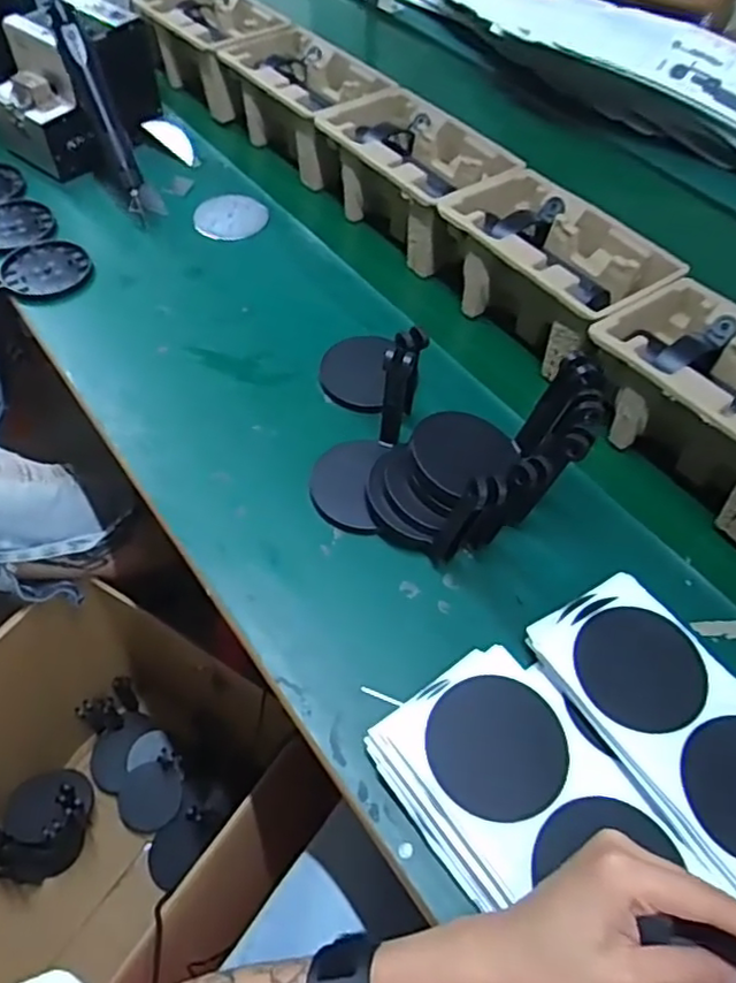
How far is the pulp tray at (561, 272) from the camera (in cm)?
74.9
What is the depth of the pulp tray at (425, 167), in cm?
85.8
